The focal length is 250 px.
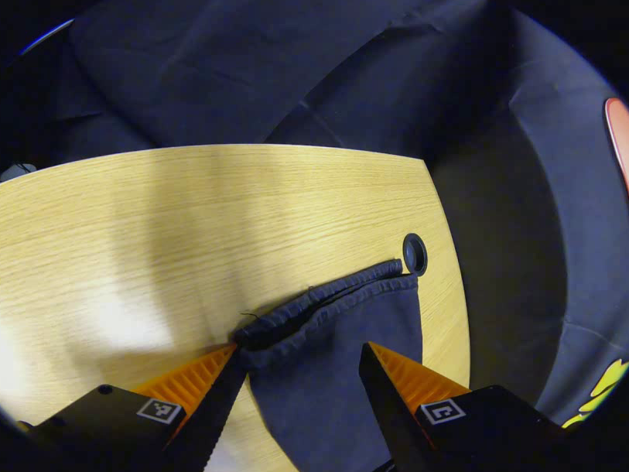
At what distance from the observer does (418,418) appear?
0.199 feet

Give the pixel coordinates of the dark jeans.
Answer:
(329, 371)

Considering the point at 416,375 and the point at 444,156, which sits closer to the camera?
the point at 416,375

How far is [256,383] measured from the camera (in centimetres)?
13.7

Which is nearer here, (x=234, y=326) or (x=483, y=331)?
(x=234, y=326)

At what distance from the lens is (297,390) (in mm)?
147

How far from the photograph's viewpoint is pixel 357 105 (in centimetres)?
39.6

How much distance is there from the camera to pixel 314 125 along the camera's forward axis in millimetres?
447

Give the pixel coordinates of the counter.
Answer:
(124, 224)

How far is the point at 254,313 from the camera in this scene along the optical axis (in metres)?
0.155

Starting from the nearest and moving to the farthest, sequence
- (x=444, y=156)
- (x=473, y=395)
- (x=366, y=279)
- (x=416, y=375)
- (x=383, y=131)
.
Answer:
(x=473, y=395), (x=416, y=375), (x=366, y=279), (x=444, y=156), (x=383, y=131)

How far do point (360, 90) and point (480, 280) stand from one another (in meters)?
0.420

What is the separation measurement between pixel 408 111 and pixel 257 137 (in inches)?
11.70

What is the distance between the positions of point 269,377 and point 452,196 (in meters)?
0.374

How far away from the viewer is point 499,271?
302 mm

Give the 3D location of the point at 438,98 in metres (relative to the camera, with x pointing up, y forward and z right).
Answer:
(0.258, 0.310, 0.202)

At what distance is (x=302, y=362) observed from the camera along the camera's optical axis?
15.5 centimetres

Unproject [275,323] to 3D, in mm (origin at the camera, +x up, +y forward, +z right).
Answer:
(-65, 150, -26)

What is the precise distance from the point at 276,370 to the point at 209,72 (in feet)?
1.657
